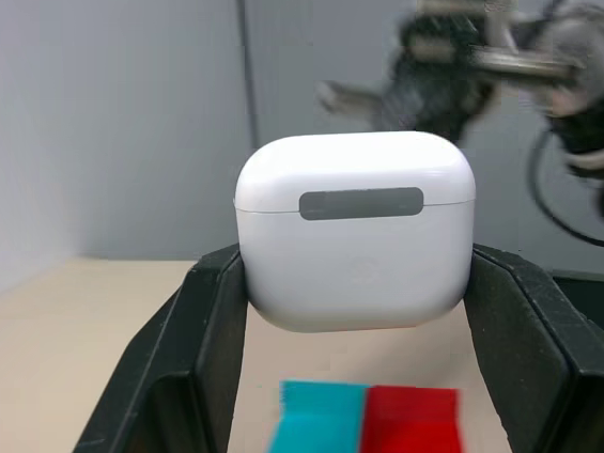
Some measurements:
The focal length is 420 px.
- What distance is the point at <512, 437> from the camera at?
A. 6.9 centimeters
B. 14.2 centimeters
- A. 6.9 centimeters
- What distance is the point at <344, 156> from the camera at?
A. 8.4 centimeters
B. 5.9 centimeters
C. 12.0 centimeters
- A. 8.4 centimeters
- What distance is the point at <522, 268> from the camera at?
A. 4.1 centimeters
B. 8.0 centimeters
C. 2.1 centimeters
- B. 8.0 centimeters
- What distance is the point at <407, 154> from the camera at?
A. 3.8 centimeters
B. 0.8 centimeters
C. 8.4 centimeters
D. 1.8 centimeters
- C. 8.4 centimeters
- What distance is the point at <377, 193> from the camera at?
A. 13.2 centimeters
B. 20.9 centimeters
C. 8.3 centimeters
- C. 8.3 centimeters
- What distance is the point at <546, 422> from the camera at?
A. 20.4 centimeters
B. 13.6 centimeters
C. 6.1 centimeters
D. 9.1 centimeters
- C. 6.1 centimeters
